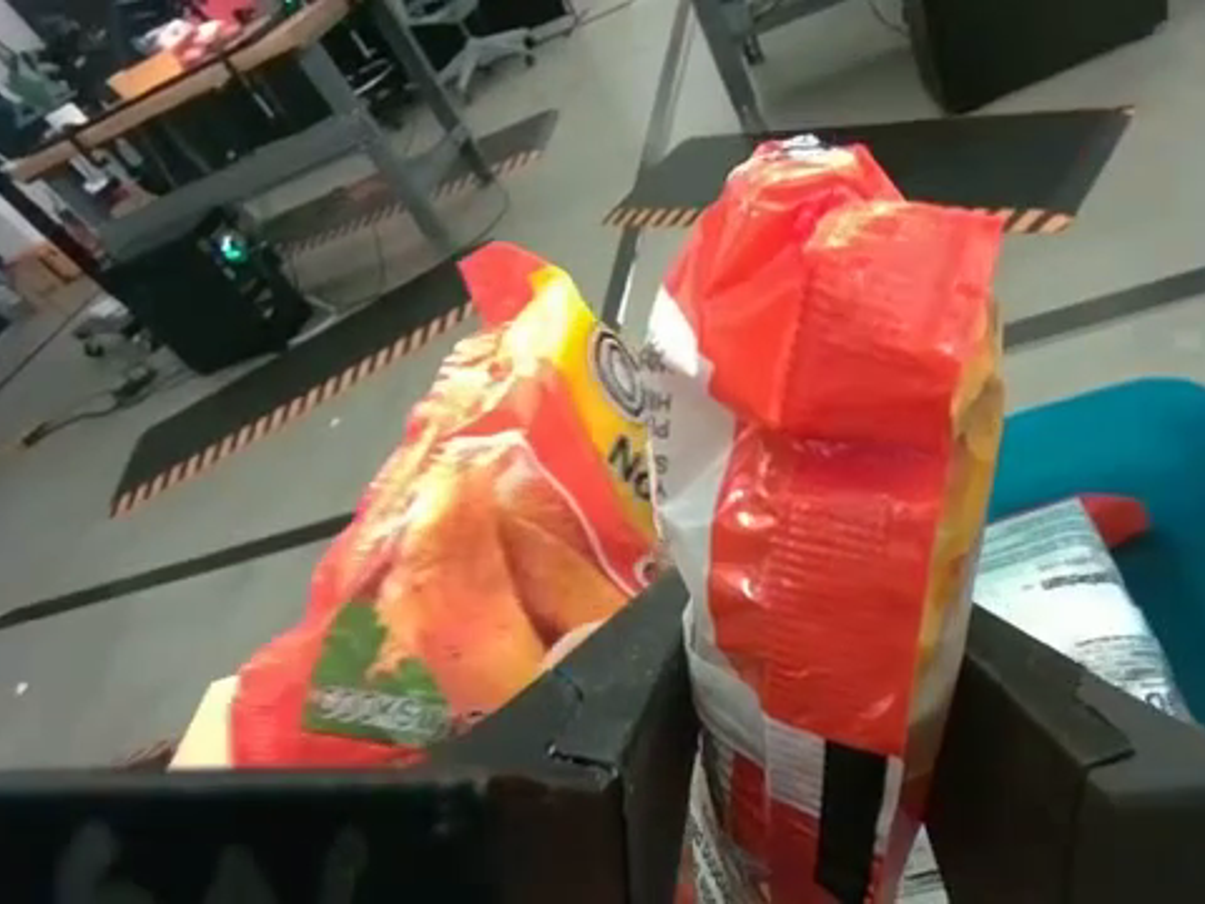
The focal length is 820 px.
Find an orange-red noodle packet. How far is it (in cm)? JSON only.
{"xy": [837, 428], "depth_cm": 6.4}
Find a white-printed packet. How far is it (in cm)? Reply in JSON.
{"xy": [1080, 616], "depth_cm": 19.6}
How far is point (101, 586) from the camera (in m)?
2.19
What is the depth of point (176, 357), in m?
2.89
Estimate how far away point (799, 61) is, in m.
2.77
